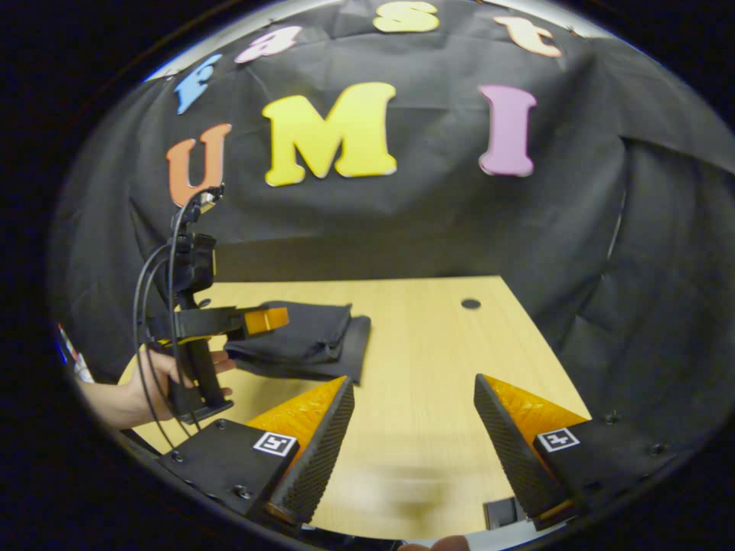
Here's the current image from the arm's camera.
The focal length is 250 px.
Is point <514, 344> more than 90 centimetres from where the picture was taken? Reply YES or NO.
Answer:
NO
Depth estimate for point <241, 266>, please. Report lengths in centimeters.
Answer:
Somewhere near 80.3 centimetres.
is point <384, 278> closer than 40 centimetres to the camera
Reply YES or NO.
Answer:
NO
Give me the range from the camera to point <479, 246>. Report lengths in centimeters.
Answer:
Depth: 67.0 centimetres.
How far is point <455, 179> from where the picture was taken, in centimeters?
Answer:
58.0 centimetres or so.
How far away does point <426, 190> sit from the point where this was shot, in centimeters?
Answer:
60.8 centimetres from the camera.
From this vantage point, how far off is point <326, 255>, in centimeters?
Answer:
About 74.7 centimetres.
